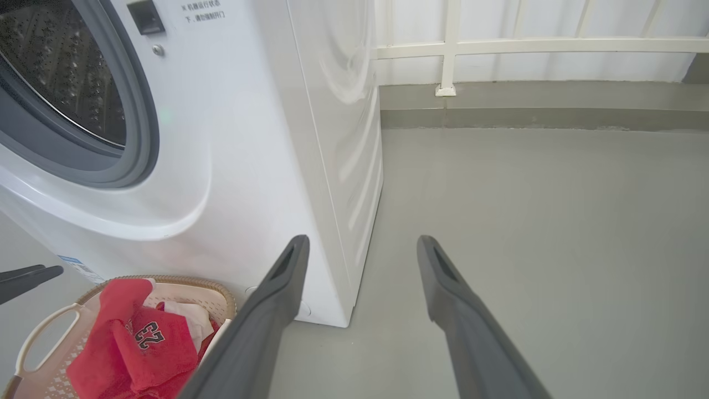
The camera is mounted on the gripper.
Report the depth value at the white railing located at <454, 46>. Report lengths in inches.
That's 32.2 inches.
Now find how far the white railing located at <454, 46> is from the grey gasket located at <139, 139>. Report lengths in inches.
It comes to 34.0 inches.
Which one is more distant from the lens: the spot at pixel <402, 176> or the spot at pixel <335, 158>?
The spot at pixel <402, 176>, by depth.
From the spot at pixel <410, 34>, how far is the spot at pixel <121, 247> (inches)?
Straight line: 36.3 inches.
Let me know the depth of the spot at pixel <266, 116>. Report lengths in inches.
7.7 inches, roughly.
